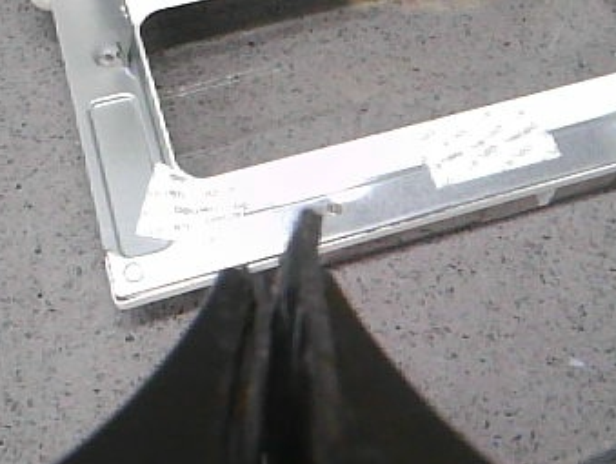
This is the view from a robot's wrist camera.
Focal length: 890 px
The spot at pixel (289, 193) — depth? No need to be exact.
About 13 inches
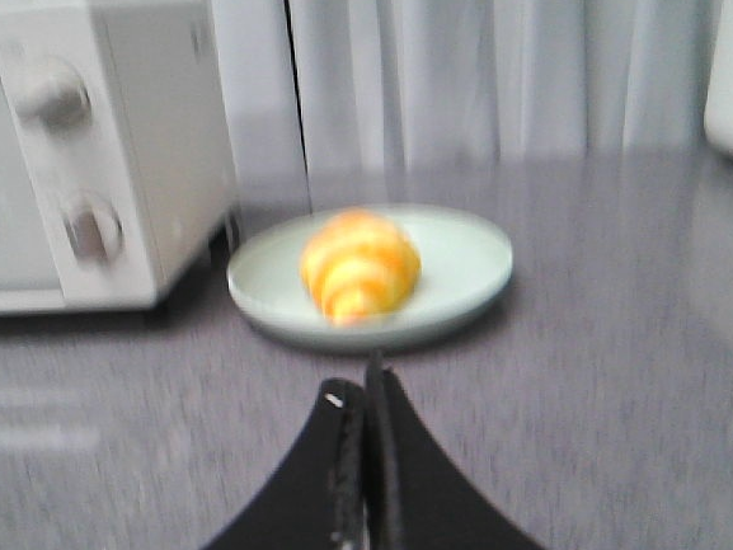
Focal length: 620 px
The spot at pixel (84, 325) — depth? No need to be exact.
About 17 inches
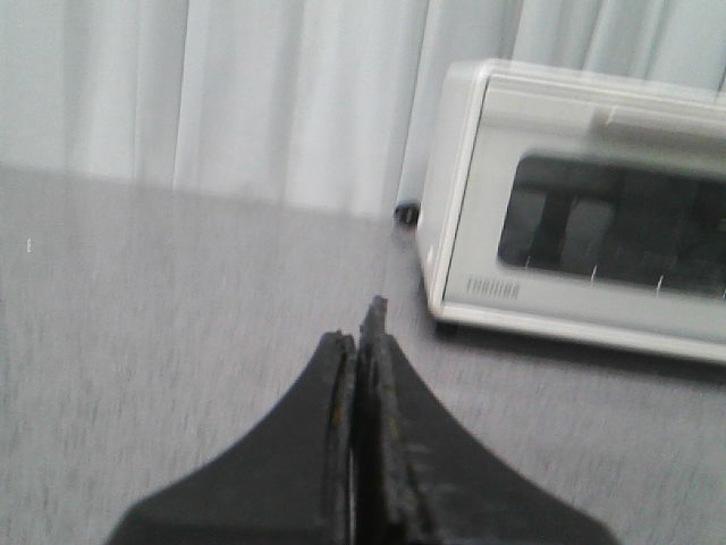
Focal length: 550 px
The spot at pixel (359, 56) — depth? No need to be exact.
About 28 inches
